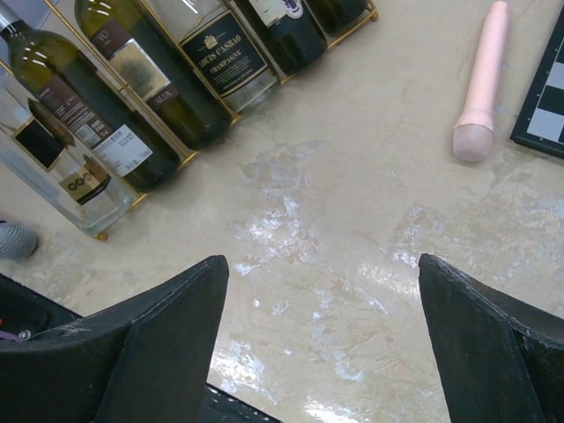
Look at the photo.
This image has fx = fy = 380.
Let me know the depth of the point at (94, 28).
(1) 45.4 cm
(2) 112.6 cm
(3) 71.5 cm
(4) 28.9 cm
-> (1)
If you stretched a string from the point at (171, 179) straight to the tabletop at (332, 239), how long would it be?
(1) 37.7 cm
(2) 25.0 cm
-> (2)
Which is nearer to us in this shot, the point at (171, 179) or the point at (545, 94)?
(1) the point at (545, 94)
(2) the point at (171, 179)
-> (1)
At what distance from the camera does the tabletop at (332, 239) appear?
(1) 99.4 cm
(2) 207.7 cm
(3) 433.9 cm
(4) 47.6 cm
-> (4)
